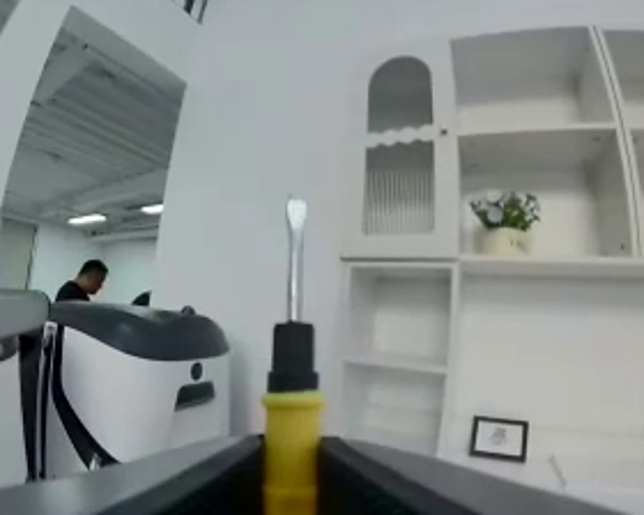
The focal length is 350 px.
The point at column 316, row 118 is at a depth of 1.3 meters.
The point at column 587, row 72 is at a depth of 0.8 meters.
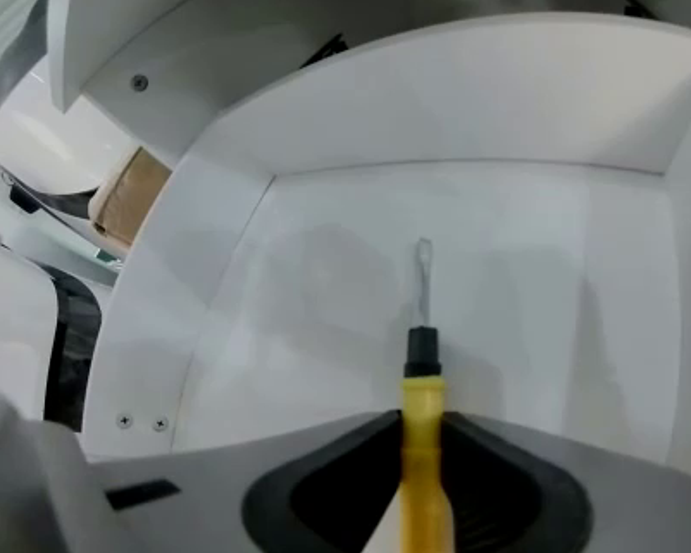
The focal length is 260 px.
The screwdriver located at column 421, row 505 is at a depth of 0.1 meters.
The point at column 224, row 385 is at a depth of 0.2 meters.
